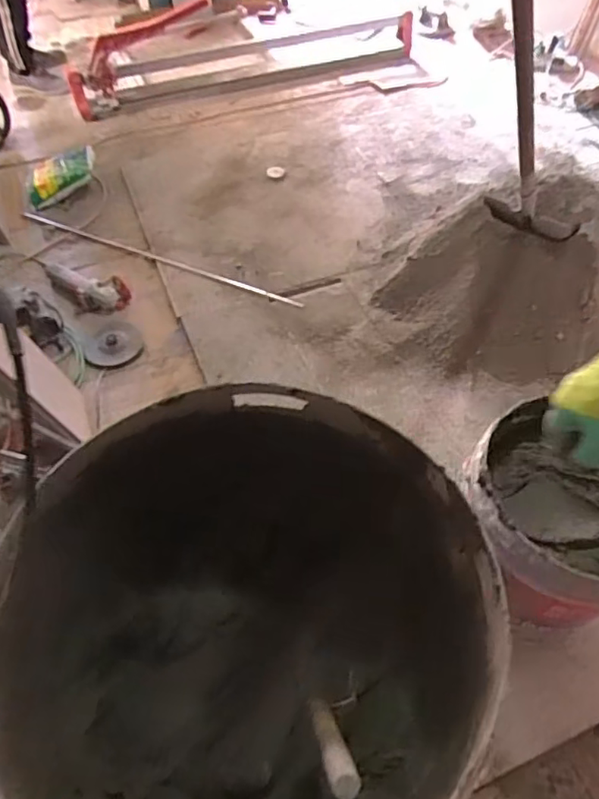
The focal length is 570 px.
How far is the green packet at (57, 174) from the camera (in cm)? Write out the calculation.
Endpoints: (28, 193), (94, 160)
Physical size ≈ 21.8 cm
Size in pixels = √((94 − 28)² + (193 − 160)²) = 74 px
Depth = focal length × physical size / size in pixels = 570 × 21.8 / 74 = 167.9 cm
